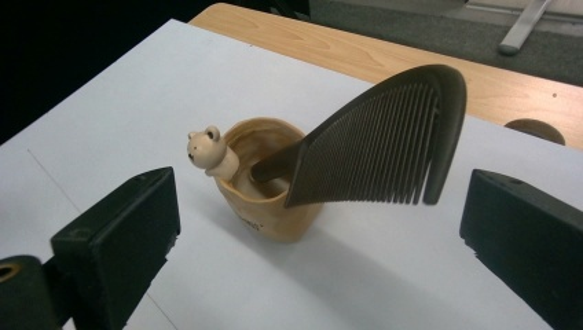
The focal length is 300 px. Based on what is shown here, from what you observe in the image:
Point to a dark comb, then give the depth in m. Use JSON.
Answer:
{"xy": [384, 145], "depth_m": 0.099}

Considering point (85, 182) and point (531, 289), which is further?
point (85, 182)

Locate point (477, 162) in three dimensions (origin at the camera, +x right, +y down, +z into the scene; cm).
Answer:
(16.0, -0.1, 25.5)

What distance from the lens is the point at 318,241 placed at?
24.6 centimetres

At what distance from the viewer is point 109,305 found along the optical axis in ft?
0.20

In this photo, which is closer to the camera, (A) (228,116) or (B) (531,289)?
(B) (531,289)

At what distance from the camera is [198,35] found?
46.9 centimetres

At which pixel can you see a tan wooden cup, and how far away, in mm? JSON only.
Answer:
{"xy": [271, 206], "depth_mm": 193}

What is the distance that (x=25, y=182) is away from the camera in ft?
1.18

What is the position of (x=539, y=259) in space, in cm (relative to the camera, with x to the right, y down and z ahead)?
(5.9, 2.2, 7.0)

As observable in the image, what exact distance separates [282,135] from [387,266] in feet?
0.42

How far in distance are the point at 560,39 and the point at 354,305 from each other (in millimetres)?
1543

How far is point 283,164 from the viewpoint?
0.20m

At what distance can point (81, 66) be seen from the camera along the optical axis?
1004 millimetres

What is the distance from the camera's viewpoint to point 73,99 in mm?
439

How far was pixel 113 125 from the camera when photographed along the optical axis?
1.269ft

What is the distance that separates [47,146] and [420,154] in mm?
471

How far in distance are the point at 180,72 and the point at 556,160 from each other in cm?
43.3

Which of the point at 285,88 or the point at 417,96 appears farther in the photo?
the point at 285,88
